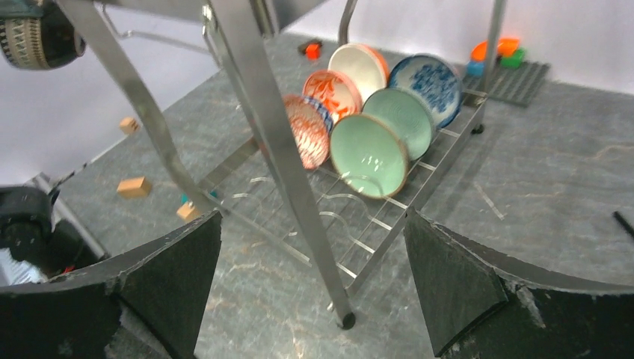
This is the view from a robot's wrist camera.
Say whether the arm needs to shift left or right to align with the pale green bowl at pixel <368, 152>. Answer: right
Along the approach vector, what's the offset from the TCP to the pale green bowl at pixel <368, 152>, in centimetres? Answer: 22.4 centimetres
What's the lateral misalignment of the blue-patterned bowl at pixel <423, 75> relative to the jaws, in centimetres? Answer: 17.2 centimetres right
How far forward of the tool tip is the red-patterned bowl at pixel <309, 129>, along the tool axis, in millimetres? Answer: 317 millimetres
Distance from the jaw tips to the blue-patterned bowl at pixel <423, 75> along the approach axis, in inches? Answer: 14.5 inches
